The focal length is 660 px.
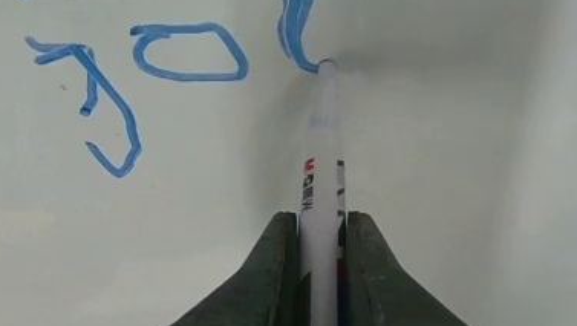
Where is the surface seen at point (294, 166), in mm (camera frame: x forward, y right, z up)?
(210, 2, -1)

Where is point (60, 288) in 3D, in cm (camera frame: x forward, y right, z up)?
(26.5, -8.9, -4.9)

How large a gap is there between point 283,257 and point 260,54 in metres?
0.08

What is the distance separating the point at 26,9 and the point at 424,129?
0.11 meters

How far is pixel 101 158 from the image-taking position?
0.687 feet

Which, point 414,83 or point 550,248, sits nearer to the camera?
point 414,83

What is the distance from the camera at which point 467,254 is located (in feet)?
0.79

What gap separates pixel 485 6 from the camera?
0.16m

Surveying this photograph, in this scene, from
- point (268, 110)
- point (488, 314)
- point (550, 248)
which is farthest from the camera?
point (488, 314)

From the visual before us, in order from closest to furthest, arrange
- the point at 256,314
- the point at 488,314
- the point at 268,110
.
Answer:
the point at 256,314
the point at 268,110
the point at 488,314

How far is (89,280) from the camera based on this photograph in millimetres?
260

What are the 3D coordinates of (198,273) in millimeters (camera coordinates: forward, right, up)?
(255, -34, -42)

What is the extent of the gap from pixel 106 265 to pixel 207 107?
0.305 ft

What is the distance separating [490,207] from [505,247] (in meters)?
0.03

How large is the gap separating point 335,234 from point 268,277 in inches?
1.04

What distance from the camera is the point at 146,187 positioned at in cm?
21.9

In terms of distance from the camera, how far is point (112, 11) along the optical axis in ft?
0.56

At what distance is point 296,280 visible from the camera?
0.336 ft

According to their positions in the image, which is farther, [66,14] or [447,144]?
[447,144]

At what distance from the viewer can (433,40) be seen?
0.17 meters

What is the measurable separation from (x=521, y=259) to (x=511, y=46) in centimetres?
10.0

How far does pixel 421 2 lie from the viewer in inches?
6.38

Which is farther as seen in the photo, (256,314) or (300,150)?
(300,150)
